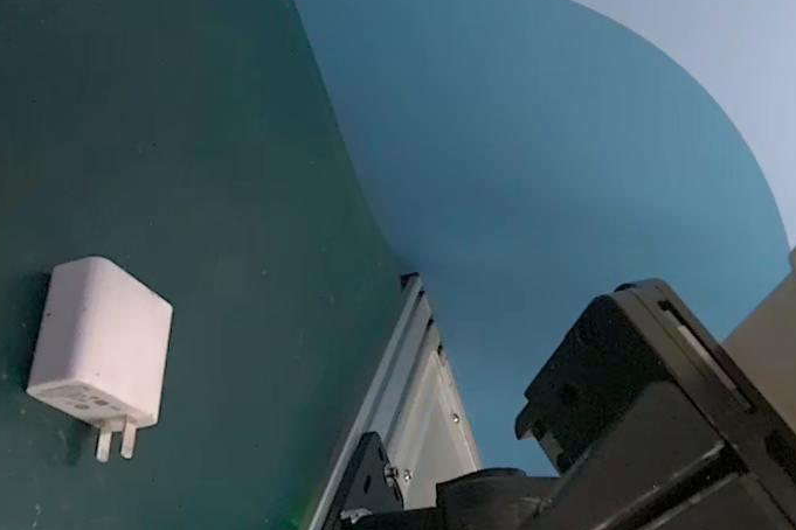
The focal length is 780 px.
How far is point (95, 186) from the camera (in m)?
0.348
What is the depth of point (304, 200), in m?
0.540
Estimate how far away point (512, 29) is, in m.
0.596
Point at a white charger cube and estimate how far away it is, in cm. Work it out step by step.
Pixel: (104, 330)
Endpoints: (36, 345), (164, 373)
Size in the image = sqrt((164 - 36)^2 + (373 - 345)^2) = 131 px
Actual size: about 4.9 cm
Distance = focal length * actual size / size in the image = 780 * 4.9 / 131 = 29.2 cm
